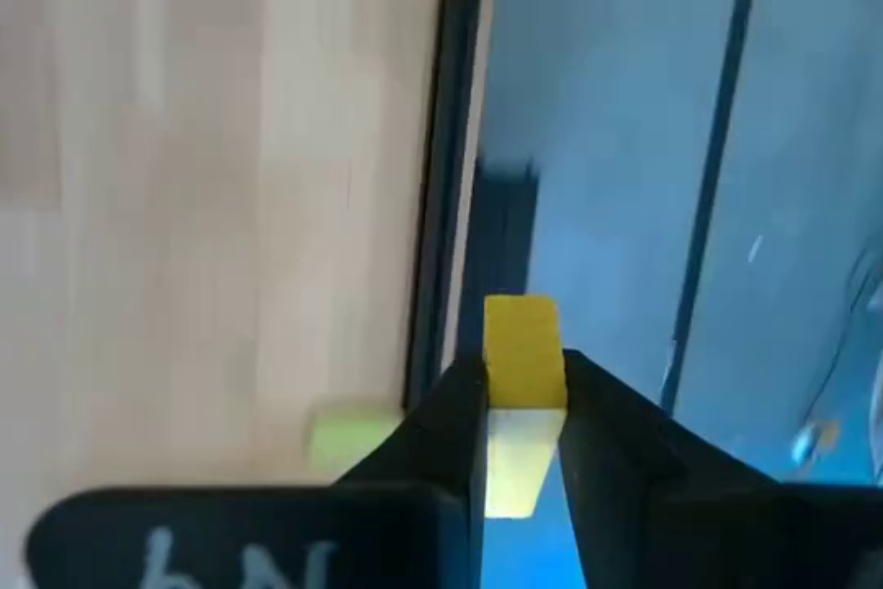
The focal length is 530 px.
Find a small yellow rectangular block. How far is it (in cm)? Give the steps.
Pixel: (520, 318)
Edges: (484, 351), (561, 351)
Span in the image = 561 - 484 = 77 px
True span ~ 1.4 cm
Depth = focal length * true span / span in the image = 530 * 1.4 / 77 = 9.6 cm
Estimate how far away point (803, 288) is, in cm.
203.1
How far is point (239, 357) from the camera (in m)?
0.321
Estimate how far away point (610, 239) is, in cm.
152.7
